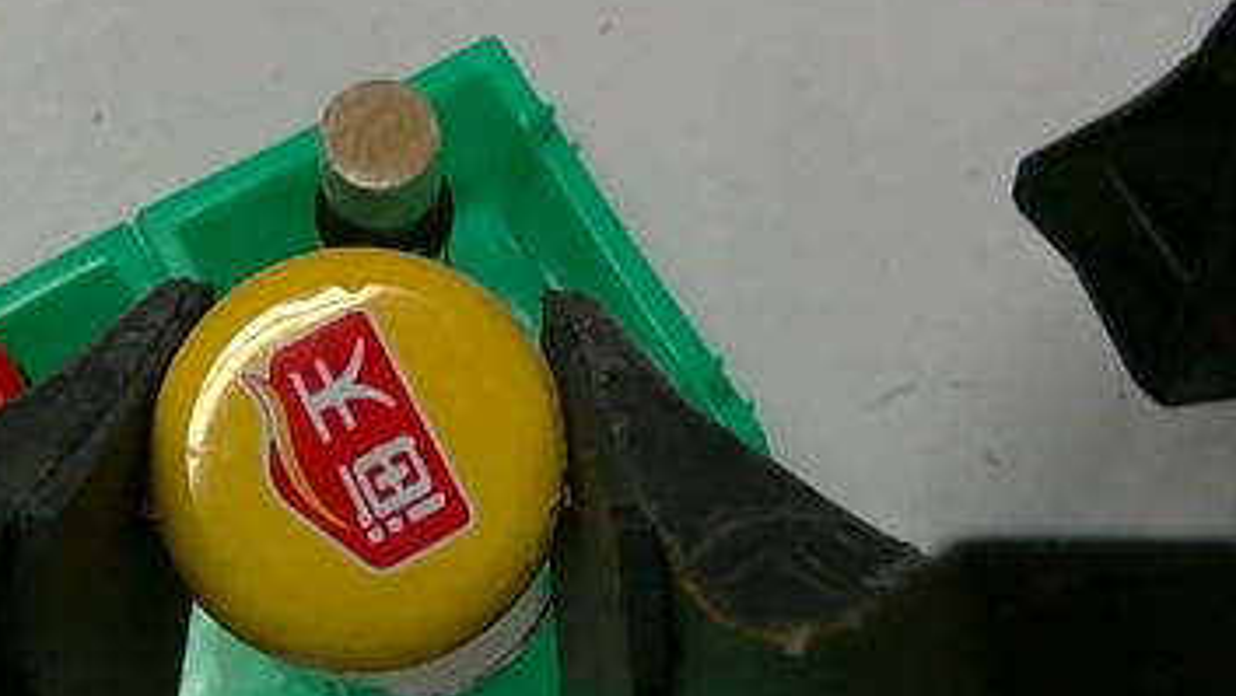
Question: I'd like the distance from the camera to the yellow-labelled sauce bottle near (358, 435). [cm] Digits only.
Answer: 10.3

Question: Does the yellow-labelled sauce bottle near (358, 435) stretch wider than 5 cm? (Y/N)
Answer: N

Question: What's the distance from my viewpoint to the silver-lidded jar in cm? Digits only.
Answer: 31.2

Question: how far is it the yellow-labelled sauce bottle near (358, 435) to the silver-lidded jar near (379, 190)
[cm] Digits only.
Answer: 21.0

